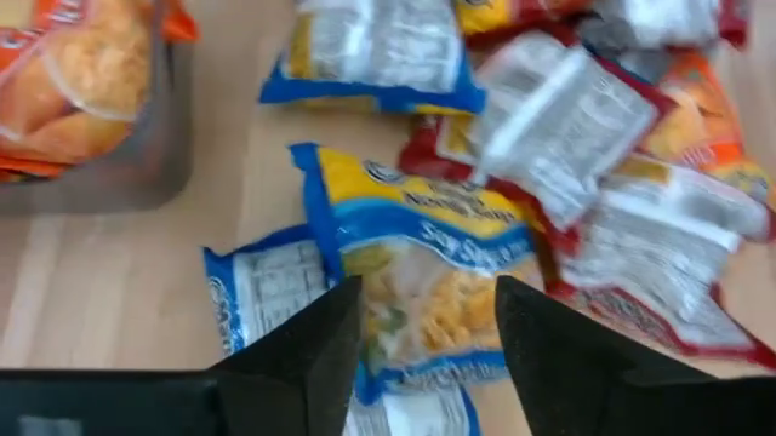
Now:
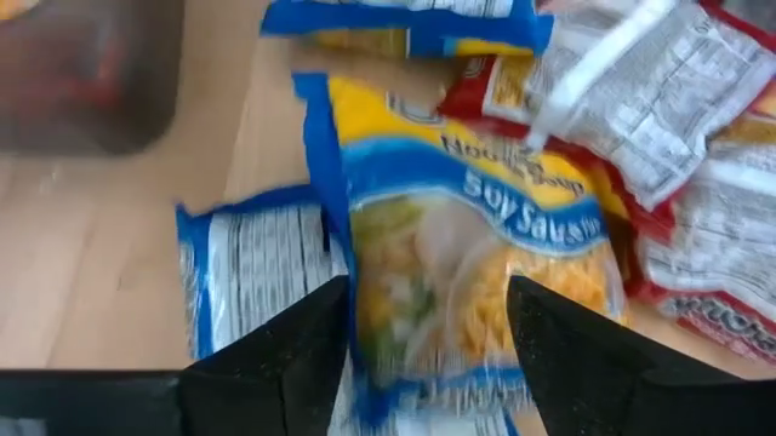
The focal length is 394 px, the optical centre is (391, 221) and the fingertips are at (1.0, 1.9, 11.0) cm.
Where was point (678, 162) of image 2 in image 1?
[577, 198]
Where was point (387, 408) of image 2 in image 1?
[377, 389]
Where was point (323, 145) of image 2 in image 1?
[319, 206]
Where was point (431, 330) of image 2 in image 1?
[403, 336]
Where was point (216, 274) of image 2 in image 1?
[243, 300]
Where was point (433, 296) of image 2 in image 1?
[403, 315]
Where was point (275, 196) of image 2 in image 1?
[279, 237]
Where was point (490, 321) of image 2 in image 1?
[445, 324]
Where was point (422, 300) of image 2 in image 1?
[396, 319]
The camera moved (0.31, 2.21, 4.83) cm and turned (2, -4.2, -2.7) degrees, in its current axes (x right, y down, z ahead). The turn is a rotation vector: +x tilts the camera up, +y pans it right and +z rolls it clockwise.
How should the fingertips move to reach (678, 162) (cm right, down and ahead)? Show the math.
Match in image 1: (577, 198)
Lens distortion: small
Corrected for the turn = (577, 198) rotated by (-2, 4.2, 2.7) degrees = (614, 221)
Disparity in x = 614 − 678 = -64 px
Pixels from centre = 614 − 391 = 223 px
Depth = (focal length × move right − pixels from centre × move ahead) / disparity = (394 × 0.31 − 223 × 4.83) / (-64) = (122.14 − 1077.09) / (-64) = -954.95 / (-64) = 14.9 cm
Right of the camera ≈ 11.0 cm
Down from the camera ≈ -2.3 cm
From the fingertips = (right, down, depth) − fingertips = (11.0, -2.3, 14.9) − (1.0, 1.9, 11.0) = (10.0, -4.2, 3.9) cm
Between the fingers? no
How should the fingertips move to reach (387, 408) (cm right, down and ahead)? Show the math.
Match in image 1: (377, 389)
Lens distortion: small, but the shift is too small to rely on once the turn is undone
Depth ≈ 9.0 cm
Right of the camera = (x − centre x) × depth / focal length = (387 − 391) × 9.0 / 394 = -0.1 cm
Down from the camera = (y − centre y) × depth / focal length = (408 − 221) × 9.0 / 394 = 4.3 cm
From the fingertips = (right, down, depth) − fingertips = (-0.1, 4.3, 9.0) − (1.0, 1.9, 11.0) = (-1.1, 2.4, -2.0) cm
Between the fingers? maybe
